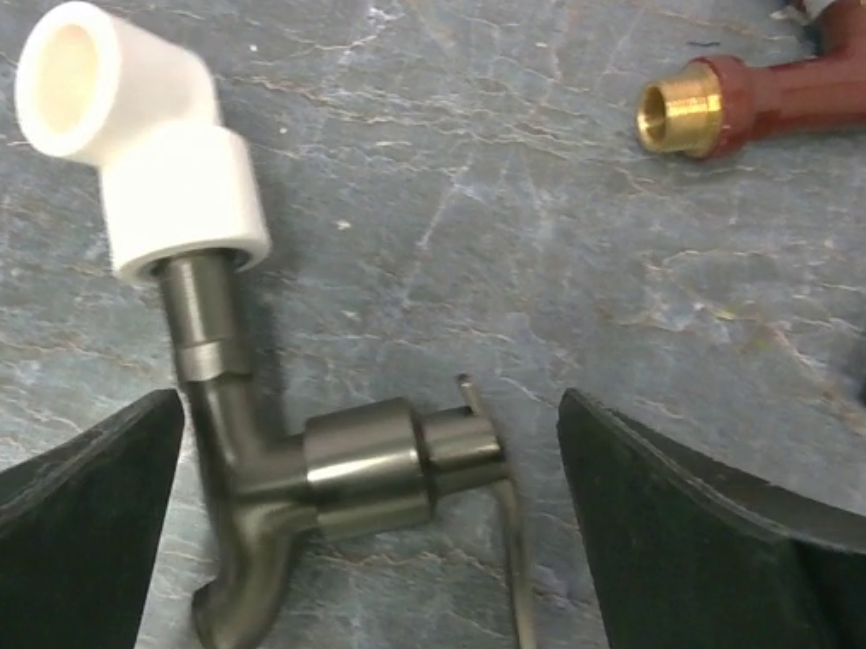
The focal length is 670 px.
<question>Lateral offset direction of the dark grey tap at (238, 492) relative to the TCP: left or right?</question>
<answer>left</answer>
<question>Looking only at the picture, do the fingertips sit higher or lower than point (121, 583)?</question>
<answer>higher</answer>
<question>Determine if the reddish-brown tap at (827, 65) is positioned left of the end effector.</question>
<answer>no</answer>
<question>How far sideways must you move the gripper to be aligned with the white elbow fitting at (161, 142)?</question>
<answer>left by 4.6 cm</answer>
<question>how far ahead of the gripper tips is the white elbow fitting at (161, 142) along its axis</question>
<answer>about 4.5 cm</answer>
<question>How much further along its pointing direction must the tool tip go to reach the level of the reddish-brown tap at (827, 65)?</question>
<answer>about 8.3 cm</answer>
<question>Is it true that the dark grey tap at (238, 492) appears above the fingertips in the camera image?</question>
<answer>no</answer>
